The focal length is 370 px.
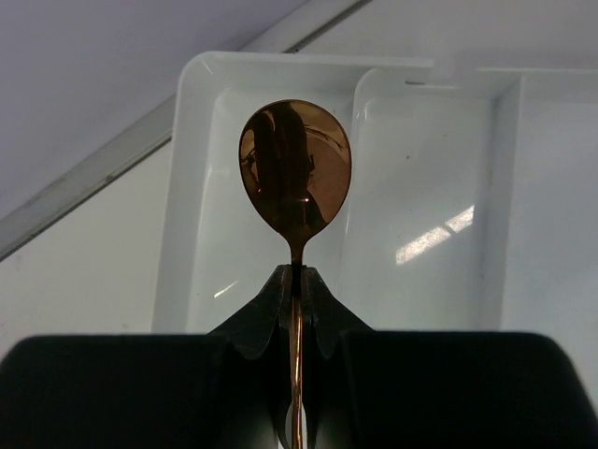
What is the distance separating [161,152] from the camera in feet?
0.824

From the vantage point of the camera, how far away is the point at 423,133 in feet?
0.700

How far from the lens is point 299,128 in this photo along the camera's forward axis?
11.9cm

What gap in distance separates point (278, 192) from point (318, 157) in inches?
0.69

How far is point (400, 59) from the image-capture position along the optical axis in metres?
0.185

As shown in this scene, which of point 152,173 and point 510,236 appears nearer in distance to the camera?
point 510,236

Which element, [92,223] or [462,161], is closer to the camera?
[462,161]

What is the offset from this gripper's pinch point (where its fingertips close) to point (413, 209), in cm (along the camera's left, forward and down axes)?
(-6.8, 6.4, -2.9)

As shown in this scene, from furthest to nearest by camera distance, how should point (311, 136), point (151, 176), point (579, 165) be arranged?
point (151, 176), point (579, 165), point (311, 136)

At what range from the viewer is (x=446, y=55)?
21.6 cm

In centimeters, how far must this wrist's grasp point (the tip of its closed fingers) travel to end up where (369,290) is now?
8.2

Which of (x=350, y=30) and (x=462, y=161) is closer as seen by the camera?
(x=462, y=161)

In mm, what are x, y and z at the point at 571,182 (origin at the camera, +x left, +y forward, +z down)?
(-150, 198, -22)

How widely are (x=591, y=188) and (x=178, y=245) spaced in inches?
9.20

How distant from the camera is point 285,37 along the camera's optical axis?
23.8 centimetres

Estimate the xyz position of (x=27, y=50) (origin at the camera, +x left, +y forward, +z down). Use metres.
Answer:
(0.126, 0.171, -0.081)

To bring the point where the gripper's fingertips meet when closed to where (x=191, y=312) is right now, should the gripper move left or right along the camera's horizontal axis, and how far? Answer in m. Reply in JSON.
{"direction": "left", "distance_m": 0.067}

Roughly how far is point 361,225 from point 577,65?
149 mm

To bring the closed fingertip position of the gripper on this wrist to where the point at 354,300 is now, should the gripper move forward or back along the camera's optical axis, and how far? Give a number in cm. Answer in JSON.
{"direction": "forward", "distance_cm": 6.9}

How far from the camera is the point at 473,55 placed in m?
0.213

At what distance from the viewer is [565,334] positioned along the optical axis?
195 mm

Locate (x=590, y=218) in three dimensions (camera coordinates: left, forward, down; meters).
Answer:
(-0.158, 0.195, -0.002)

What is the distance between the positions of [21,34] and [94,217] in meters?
0.126

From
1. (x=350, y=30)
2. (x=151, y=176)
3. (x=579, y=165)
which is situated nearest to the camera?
(x=579, y=165)

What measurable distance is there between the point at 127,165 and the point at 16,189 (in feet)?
0.262

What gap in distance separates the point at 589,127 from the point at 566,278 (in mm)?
82

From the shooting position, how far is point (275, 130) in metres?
0.119
